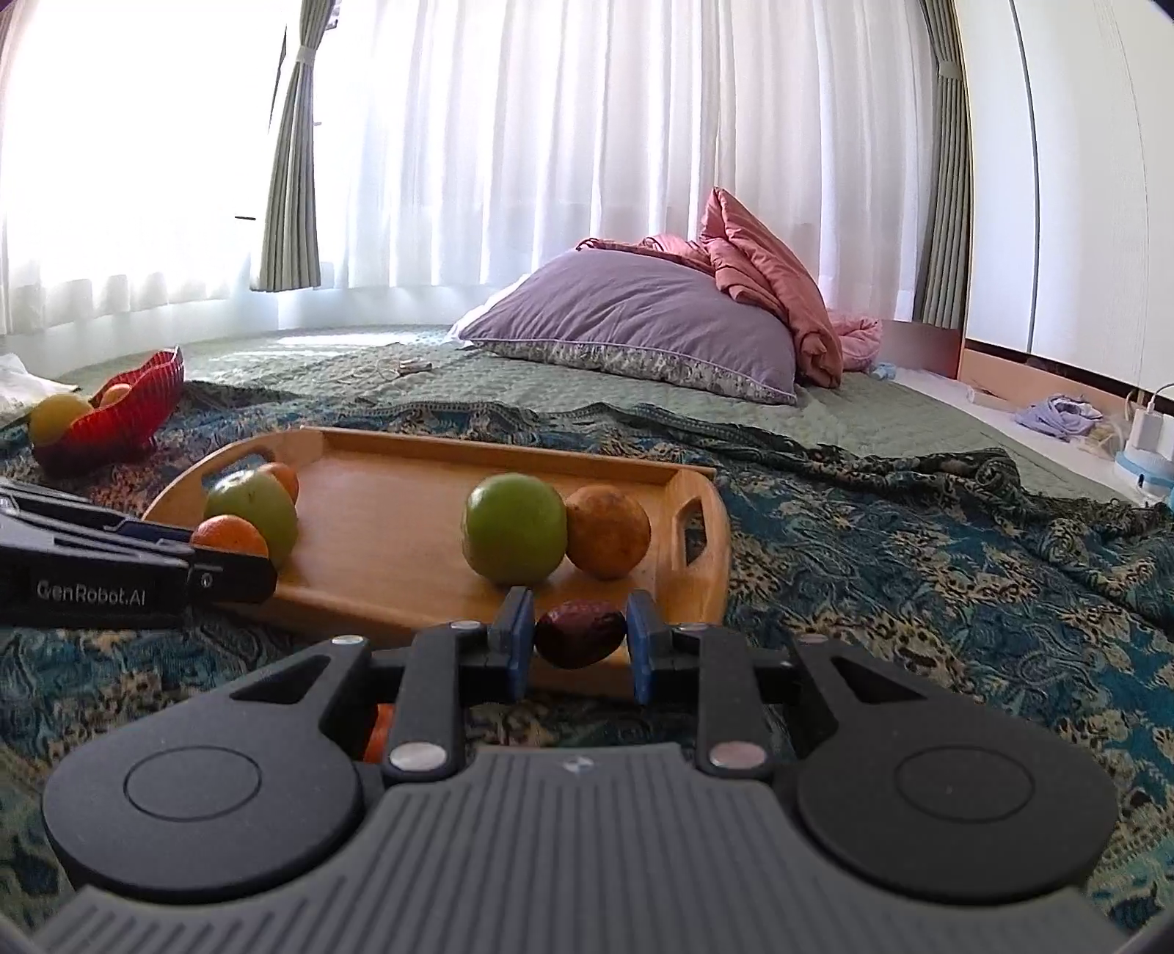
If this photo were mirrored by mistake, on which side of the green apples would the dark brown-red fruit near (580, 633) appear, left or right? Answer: Left.
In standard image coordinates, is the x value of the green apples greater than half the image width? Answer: No.
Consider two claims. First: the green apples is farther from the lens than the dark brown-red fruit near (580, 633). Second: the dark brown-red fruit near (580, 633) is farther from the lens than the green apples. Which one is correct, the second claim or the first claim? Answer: The first claim.
